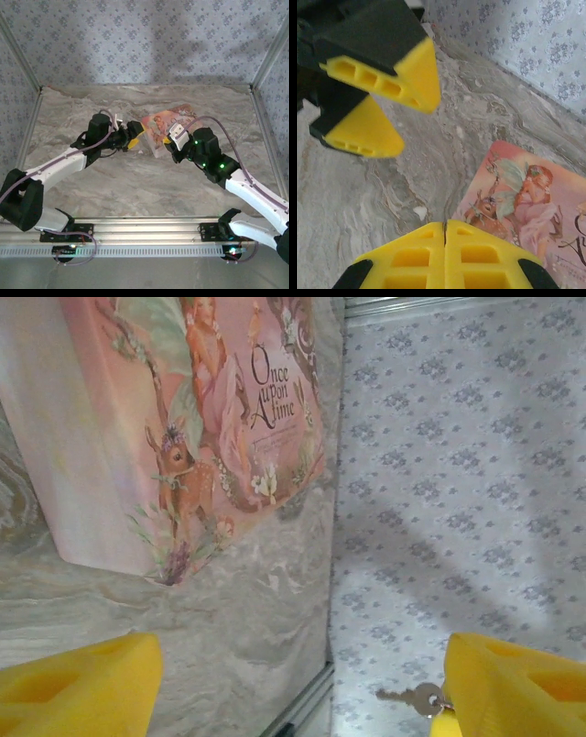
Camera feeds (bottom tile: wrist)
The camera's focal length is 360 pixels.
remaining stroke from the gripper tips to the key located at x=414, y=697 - 4.2 cm
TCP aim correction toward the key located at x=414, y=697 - 5.1 cm right, 7.0 cm down
